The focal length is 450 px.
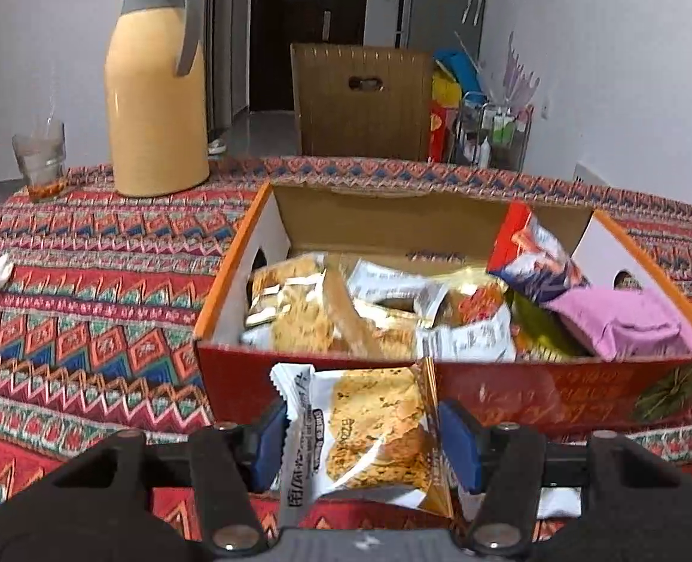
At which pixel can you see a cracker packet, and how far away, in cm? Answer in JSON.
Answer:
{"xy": [370, 436], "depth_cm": 13.4}

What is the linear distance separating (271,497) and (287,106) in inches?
191.91

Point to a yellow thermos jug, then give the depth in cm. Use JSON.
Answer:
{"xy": [158, 89], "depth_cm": 48.4}

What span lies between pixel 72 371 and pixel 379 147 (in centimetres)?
105.4

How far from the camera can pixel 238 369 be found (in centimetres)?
21.4

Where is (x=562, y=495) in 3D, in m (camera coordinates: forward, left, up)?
(0.196, -0.113, -0.113)

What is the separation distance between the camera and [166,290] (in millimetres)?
367

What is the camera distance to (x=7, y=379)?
260 mm

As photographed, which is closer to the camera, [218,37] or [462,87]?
[462,87]

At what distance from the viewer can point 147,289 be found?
36.8cm

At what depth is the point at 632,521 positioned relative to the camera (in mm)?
53

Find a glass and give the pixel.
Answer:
(41, 161)

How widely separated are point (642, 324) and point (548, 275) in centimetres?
7.4

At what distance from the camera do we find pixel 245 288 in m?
0.288

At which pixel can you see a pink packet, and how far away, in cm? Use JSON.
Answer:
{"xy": [627, 320], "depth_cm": 22.6}

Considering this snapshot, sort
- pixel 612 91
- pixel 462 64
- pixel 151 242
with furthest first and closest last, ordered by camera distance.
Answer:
1. pixel 462 64
2. pixel 612 91
3. pixel 151 242

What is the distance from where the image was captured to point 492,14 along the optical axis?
238.2cm

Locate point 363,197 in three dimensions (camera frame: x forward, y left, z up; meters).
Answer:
(0.405, -0.016, 0.076)

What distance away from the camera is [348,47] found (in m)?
1.100

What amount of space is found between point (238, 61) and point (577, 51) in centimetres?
353.0

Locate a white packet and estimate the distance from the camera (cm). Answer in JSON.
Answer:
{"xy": [561, 502], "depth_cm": 19.4}

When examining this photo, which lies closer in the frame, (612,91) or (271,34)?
(612,91)
